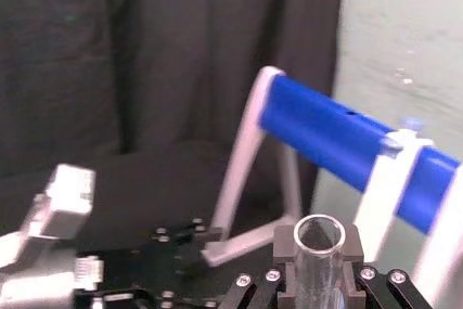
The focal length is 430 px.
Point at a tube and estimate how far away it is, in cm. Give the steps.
Pixel: (319, 233)
Endpoints: (295, 270), (342, 270)
Size in the image = 342 - 295 = 47 px
Real size ~ 1.5 cm
Depth = focal length * real size / size in the image = 430 * 1.5 / 47 = 13.7 cm
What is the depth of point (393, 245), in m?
0.99
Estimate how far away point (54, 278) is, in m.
0.38
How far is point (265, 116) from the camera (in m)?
0.54
